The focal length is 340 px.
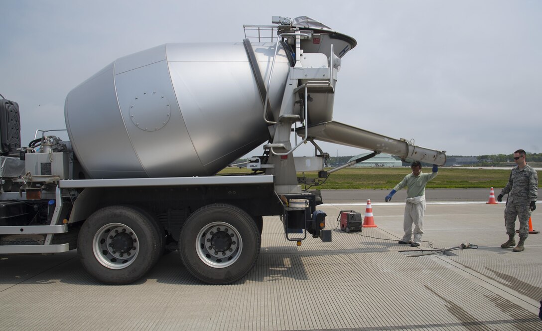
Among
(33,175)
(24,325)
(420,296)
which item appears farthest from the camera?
(33,175)

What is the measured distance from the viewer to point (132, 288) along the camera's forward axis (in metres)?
4.66

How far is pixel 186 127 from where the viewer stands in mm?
4785

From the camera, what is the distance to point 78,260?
602 cm

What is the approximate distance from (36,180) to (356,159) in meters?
5.10

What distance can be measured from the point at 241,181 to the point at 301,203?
0.89 m

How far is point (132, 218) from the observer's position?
4.71 meters

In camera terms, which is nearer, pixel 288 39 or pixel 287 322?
pixel 287 322

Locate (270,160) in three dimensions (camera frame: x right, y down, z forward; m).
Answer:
(-0.01, -0.08, 5.26)

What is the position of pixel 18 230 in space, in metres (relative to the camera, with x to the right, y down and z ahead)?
(-3.51, 0.90, 4.72)

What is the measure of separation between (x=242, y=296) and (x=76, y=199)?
2732 millimetres

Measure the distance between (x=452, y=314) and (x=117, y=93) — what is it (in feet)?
16.6

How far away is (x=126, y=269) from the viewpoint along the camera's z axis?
4738 millimetres

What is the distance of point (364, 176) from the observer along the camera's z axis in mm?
38281

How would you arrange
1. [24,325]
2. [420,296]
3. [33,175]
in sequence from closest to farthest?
[24,325], [420,296], [33,175]

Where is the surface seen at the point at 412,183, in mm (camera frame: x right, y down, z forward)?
(2866, 368, 6883)

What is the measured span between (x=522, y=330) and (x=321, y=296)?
6.70 feet

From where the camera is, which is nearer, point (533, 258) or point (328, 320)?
point (328, 320)

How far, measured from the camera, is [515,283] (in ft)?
15.1

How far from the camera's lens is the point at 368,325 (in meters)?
3.45

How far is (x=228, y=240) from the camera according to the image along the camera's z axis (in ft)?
15.9

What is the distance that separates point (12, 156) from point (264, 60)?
14.4ft

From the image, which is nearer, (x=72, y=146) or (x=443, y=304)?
(x=443, y=304)
